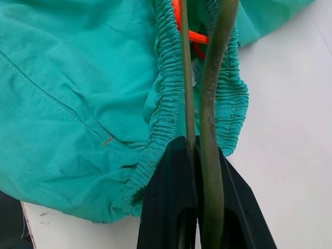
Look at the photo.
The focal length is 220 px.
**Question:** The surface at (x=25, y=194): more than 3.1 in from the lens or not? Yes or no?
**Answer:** yes

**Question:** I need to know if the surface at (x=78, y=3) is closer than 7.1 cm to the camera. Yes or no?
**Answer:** no

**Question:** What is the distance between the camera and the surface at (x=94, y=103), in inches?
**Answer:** about 5.1 in

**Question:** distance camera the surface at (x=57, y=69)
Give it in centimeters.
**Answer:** about 13.3 cm

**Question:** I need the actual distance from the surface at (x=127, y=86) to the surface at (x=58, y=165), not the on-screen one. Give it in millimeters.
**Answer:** about 64 mm

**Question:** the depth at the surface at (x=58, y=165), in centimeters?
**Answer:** about 11.0 cm

